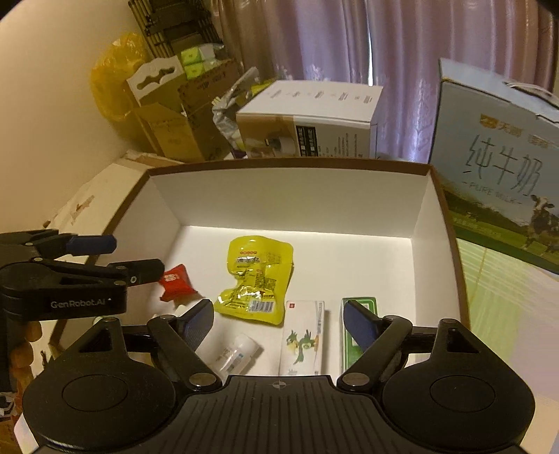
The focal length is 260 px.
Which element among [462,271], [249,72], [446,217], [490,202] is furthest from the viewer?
[249,72]

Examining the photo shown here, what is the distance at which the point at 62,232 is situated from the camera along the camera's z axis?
0.99m

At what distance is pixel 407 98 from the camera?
0.99m

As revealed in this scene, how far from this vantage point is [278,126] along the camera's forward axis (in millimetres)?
309

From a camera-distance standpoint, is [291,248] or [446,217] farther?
[291,248]

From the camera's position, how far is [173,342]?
75 mm

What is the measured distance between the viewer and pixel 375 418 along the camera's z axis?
0.04 m

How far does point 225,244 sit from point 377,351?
0.30 metres

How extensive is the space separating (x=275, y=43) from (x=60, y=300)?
1.54m

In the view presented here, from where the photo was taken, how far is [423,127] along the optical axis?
1045 millimetres

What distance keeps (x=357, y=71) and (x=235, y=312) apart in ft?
4.06

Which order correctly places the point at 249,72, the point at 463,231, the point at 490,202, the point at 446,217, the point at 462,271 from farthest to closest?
the point at 249,72 → the point at 463,231 → the point at 490,202 → the point at 446,217 → the point at 462,271

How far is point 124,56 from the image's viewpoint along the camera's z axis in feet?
2.89

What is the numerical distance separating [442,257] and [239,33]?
1.67 m

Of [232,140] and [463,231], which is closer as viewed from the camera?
[463,231]

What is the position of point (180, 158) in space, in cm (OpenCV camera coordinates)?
(-44.3, -37.3, 106.4)

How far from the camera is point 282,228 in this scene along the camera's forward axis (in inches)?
13.62

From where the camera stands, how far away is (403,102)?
103.1cm

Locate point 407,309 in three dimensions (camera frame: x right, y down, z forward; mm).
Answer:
(139, 74, 254)

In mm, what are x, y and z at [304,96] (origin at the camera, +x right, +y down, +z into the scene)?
(35, -199, 318)

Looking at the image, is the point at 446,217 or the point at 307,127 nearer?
the point at 446,217

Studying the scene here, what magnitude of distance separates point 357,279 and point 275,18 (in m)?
1.42

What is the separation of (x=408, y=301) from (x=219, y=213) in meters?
0.26
